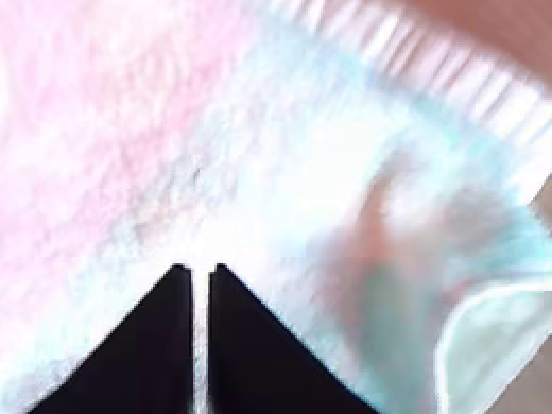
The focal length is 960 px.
depth of the spot at pixel (18,243)
I need it in cm.
21.9cm

depth of the spot at pixel (506,192)
I need it in cm.
21.6cm

depth of the spot at pixel (536,232)
I need it in cm.
21.0cm

